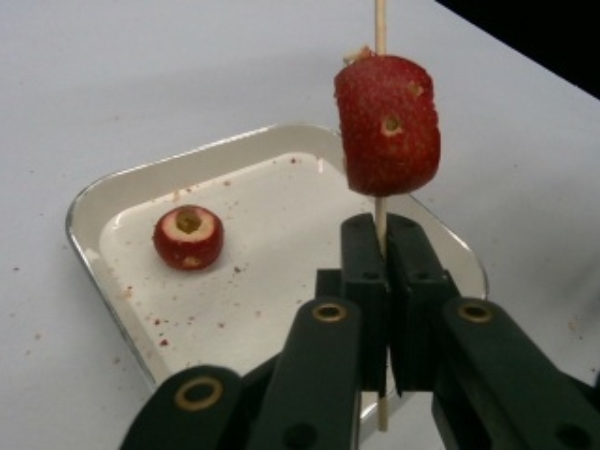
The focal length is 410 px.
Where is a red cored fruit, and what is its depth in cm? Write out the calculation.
Location: (188, 229)
Edges: (154, 237), (222, 237)
Apparent size = 222 − 154 = 68 px
True size ≈ 2.7 cm
Depth = focal length × true size ÷ apparent size = 410 × 2.7 ÷ 68 = 16.3 cm
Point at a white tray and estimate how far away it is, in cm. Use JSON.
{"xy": [210, 315], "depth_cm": 16.8}
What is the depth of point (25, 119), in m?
0.225
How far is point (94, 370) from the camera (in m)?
0.147
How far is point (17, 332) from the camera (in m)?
0.150
